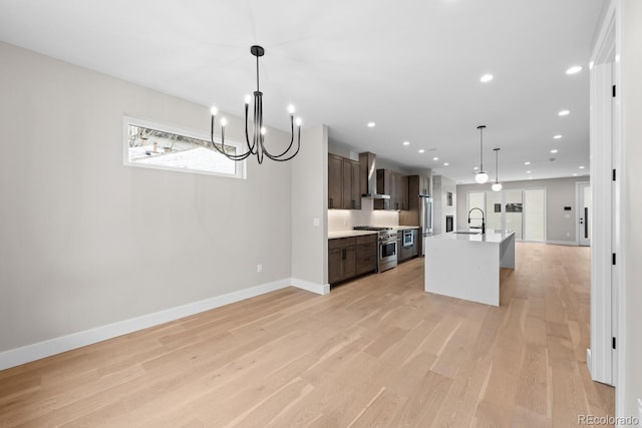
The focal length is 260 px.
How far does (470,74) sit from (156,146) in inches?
145

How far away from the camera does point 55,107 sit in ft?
8.11

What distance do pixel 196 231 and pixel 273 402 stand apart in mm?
2363

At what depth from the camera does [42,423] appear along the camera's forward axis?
5.42ft

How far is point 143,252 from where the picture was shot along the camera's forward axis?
3.00 m

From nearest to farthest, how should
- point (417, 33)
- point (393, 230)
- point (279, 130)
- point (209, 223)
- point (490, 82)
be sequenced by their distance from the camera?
1. point (417, 33)
2. point (490, 82)
3. point (209, 223)
4. point (279, 130)
5. point (393, 230)

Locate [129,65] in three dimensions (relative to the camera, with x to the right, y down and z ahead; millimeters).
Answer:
(-1909, -1483, 2602)

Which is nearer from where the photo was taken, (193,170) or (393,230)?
(193,170)

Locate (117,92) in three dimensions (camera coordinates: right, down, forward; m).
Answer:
(-2.21, -1.32, 2.83)

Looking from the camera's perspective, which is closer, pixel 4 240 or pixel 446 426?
pixel 446 426

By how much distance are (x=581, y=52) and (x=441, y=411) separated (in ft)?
10.8

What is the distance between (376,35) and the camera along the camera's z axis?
216 cm

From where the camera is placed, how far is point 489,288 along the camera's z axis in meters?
3.72

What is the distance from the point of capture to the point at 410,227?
7703mm

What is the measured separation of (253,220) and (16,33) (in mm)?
2893

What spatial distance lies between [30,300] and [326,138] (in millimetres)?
3965

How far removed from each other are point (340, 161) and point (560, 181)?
10.4 meters

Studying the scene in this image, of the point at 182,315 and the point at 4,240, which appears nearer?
the point at 4,240

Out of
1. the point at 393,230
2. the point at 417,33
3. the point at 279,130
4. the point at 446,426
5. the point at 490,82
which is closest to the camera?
the point at 446,426

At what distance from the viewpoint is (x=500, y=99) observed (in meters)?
3.39

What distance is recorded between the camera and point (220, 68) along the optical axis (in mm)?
2656

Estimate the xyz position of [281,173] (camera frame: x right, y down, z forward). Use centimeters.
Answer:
(-69, -70, 452)

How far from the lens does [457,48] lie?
7.62 ft
